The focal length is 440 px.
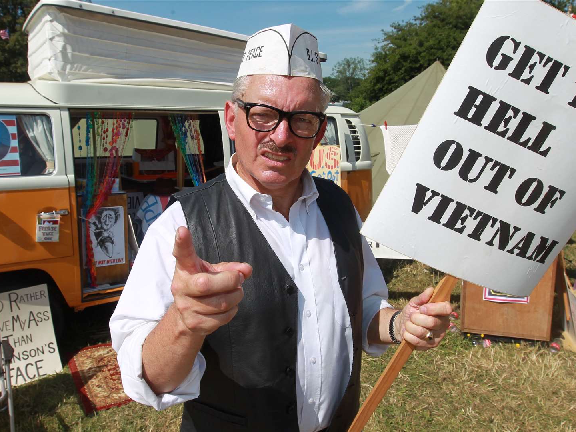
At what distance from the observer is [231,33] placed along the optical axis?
4.76m

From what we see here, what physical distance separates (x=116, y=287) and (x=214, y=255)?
3.39 metres

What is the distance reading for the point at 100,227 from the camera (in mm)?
4334

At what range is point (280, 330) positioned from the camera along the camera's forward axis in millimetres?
1284

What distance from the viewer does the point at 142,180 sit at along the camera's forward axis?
6.10m

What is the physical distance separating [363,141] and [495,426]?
3907 mm

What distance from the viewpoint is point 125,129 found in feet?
15.3

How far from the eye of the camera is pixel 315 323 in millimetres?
1351

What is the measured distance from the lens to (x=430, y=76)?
8.41 metres

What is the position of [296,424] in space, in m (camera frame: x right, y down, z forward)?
(0.03, 0.63, 1.35)

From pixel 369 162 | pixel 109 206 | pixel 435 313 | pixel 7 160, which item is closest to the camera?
pixel 435 313

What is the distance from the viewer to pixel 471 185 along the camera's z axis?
1177 mm

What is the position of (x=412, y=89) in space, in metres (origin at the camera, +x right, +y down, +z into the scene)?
(2.37, -2.40, 8.43)

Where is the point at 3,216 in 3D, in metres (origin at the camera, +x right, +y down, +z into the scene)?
(-2.20, 0.00, 3.41)

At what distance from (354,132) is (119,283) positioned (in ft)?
11.8

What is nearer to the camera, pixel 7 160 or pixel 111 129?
pixel 7 160

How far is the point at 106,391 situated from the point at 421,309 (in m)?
3.10

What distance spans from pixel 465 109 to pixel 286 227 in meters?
0.63

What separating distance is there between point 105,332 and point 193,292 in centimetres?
422

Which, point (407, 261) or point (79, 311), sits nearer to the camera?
point (79, 311)

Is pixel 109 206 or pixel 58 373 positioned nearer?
pixel 58 373

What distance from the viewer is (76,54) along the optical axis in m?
3.86

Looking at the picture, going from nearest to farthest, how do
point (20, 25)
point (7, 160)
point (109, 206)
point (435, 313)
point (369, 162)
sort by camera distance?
point (435, 313)
point (7, 160)
point (109, 206)
point (369, 162)
point (20, 25)
